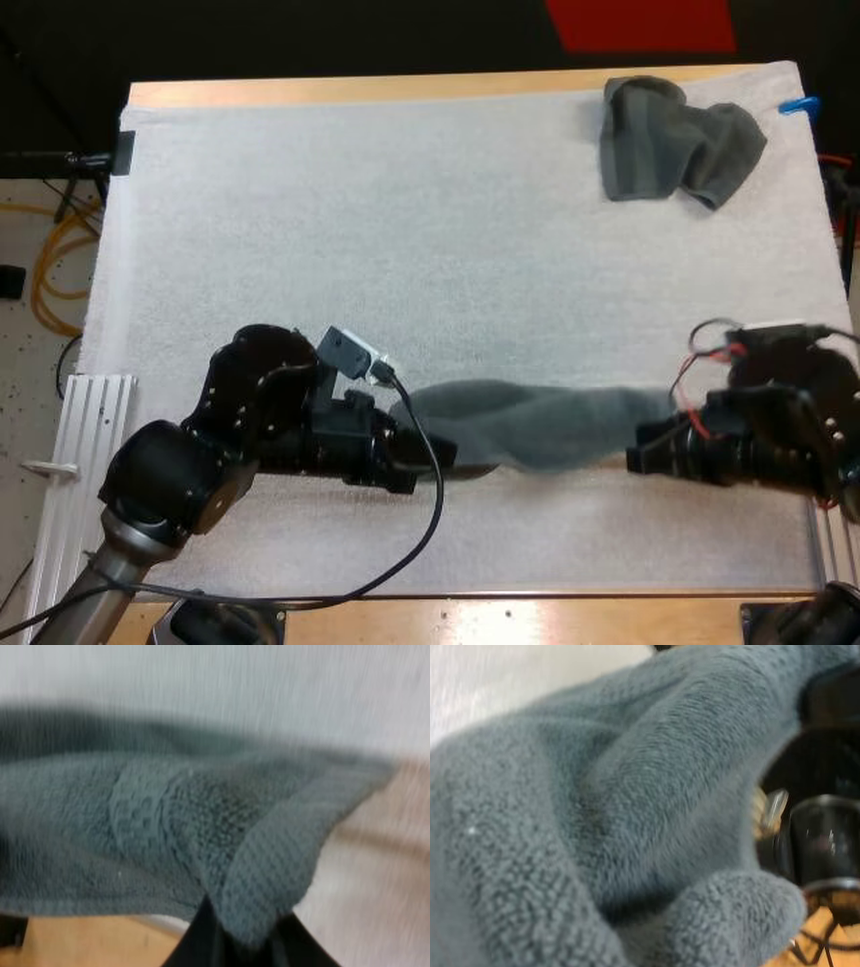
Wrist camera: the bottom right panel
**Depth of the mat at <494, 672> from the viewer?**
42.7cm

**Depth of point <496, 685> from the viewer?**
42.4cm

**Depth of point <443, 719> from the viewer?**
38.4cm

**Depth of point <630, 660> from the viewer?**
54.8cm

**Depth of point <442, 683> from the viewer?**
39.2cm

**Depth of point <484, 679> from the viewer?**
41.9cm

